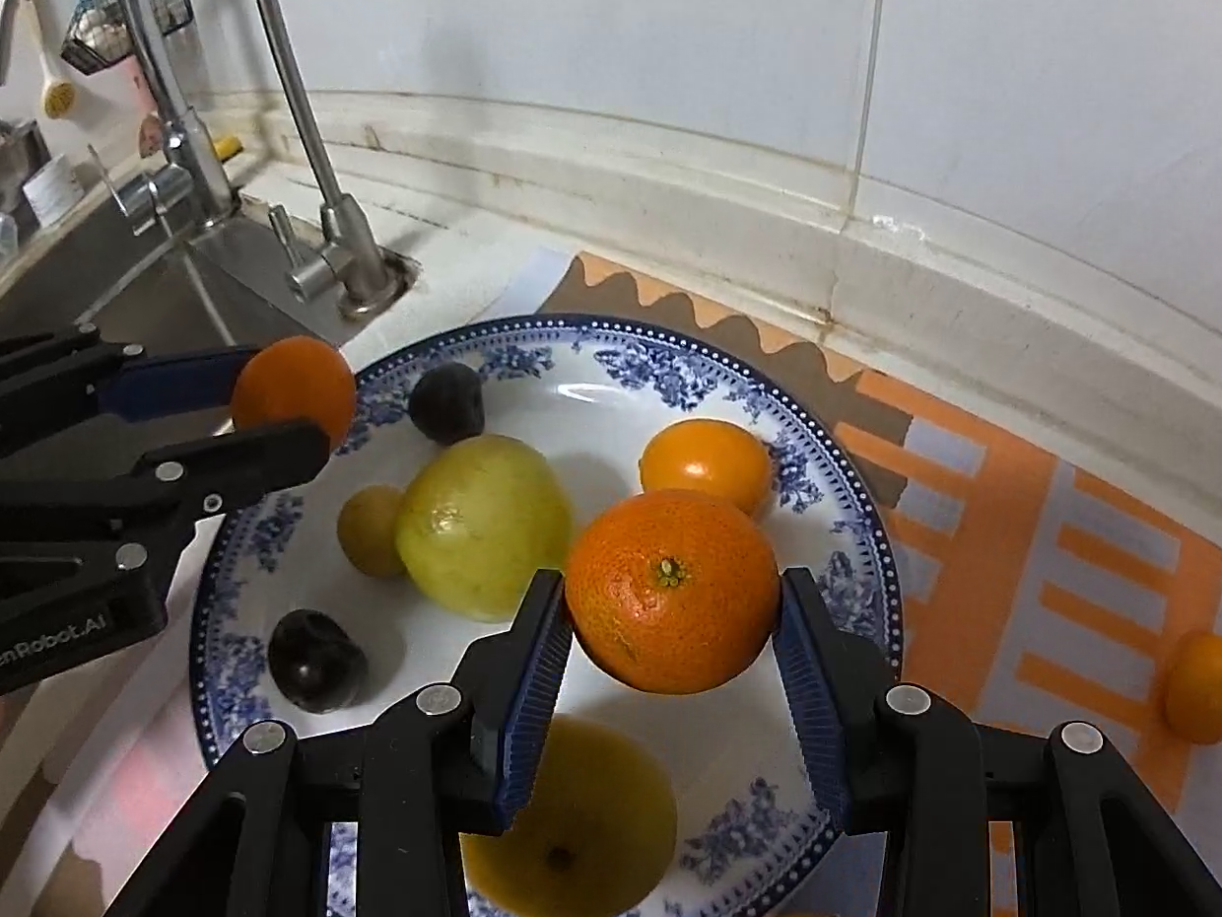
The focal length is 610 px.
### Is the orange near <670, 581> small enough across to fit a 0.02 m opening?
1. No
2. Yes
1. No

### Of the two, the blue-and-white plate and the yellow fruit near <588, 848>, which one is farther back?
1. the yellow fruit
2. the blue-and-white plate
2. the blue-and-white plate

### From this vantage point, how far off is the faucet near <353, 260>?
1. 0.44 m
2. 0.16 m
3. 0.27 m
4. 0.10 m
3. 0.27 m

